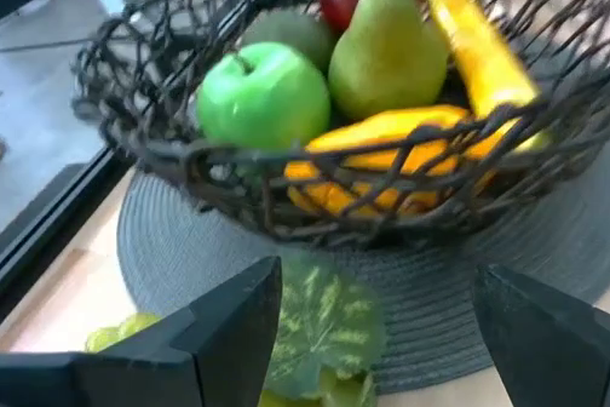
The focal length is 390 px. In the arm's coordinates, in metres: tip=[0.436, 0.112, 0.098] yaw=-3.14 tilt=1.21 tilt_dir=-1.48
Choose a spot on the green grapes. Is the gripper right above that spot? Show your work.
Green grapes: at (316, 348)
Where the gripper would land: (407, 392)
Offset right in the image: about -0.026 m
Offset up in the image: about -0.003 m
Image right, in the arm's axes = (cos(yaw), sin(yaw)) = (cos(-3.14), sin(-3.14)) = (-1.000, -0.002)
Image up, in the arm's axes = (-sin(yaw), cos(yaw)) = (0.002, -1.000)
Move = offset right * image right + offset up * image up = -0.026 * (-1.000, -0.002) + (-0.003) * (0.002, -1.000) = (0.026, 0.003) m
Target = tip + move = (0.436, 0.112) + (0.026, 0.003) = (0.462, 0.115) m
Distance to move = sqrt(0.026^2 + 0.003^2) = 0.026 m
Lined up (within 0.02 m)? 0.026 >= 0.02, so no
